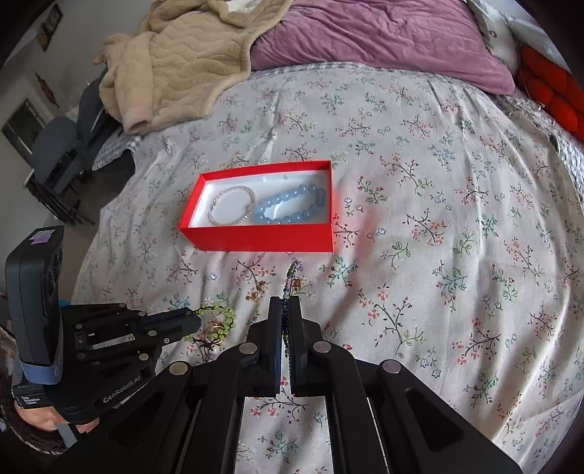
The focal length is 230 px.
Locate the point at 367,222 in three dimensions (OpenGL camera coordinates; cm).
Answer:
(9.8, 3.0, -25.9)

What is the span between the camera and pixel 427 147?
0.907ft

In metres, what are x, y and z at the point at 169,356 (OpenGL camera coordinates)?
(-0.147, -0.138, -0.231)

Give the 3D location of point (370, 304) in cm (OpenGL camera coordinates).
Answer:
(8.4, -5.7, -20.8)

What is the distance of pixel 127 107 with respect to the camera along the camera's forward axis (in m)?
0.51

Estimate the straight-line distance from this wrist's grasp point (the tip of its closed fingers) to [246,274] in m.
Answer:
0.14

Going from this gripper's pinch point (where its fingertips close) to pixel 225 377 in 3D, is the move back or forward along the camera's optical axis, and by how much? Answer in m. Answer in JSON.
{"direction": "back", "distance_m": 0.066}

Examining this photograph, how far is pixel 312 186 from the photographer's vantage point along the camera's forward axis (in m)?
0.25

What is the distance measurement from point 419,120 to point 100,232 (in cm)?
78.7

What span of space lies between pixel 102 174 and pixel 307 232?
4.180ft

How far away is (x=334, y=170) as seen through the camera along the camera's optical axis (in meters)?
0.30

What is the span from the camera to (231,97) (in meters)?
0.44

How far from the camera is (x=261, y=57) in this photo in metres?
0.47

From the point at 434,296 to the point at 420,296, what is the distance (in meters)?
0.02

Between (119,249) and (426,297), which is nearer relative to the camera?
(426,297)

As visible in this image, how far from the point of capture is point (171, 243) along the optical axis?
31.5cm

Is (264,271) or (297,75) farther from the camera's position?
(297,75)

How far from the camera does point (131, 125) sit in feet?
1.74

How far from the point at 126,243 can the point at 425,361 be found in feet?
1.66

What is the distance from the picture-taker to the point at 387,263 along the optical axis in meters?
0.22

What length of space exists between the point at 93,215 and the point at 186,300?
4.961ft

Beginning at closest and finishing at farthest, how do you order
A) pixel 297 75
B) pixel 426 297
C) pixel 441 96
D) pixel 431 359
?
pixel 431 359 < pixel 426 297 < pixel 441 96 < pixel 297 75

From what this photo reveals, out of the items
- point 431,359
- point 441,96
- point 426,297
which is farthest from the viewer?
point 441,96

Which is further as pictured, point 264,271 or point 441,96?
point 441,96

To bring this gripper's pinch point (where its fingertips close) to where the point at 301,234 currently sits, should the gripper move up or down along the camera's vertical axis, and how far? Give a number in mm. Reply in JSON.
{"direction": "up", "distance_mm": 49}

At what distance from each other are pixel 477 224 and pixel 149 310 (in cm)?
45.9

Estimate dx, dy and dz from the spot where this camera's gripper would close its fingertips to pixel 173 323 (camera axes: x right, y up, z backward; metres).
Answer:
(-0.094, -0.027, -0.032)
